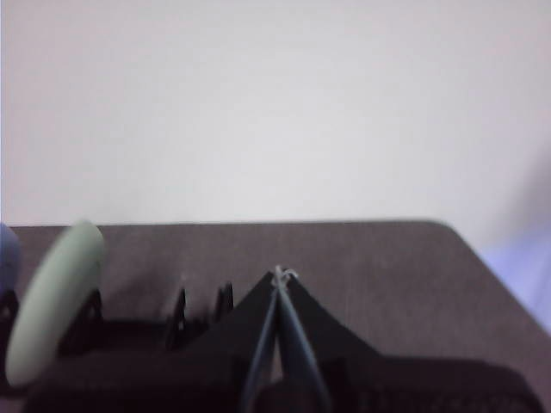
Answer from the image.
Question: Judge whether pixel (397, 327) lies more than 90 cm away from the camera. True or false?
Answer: False.

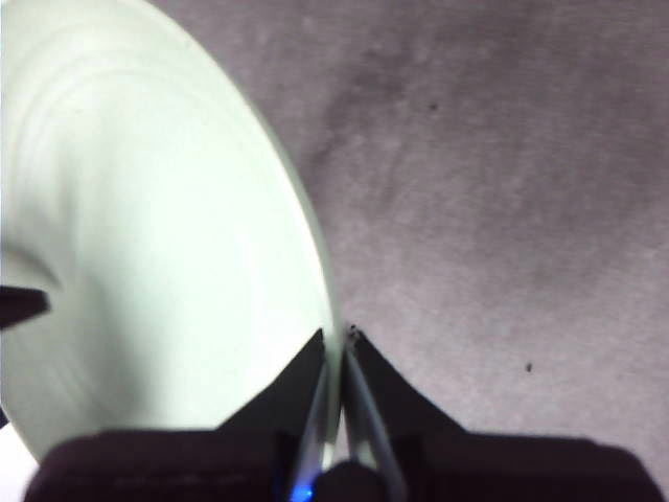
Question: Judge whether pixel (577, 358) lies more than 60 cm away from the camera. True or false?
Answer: False.

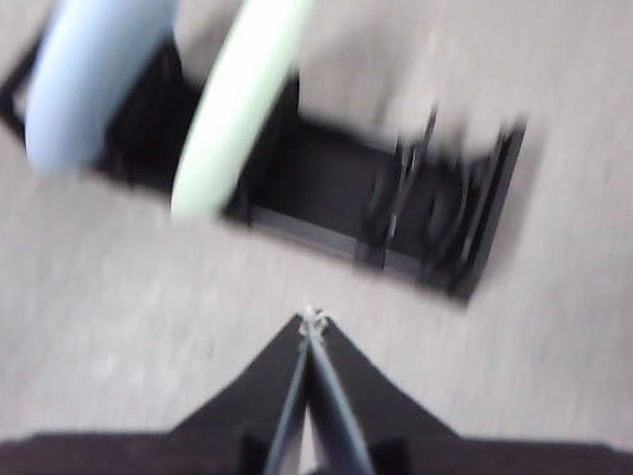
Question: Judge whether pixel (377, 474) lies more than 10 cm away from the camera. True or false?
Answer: False.

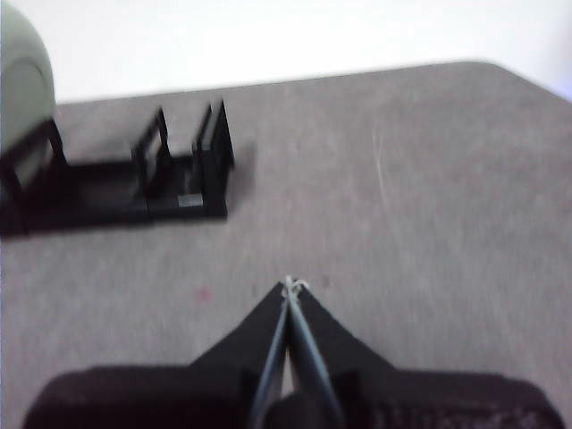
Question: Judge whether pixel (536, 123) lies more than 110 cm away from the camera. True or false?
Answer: False.

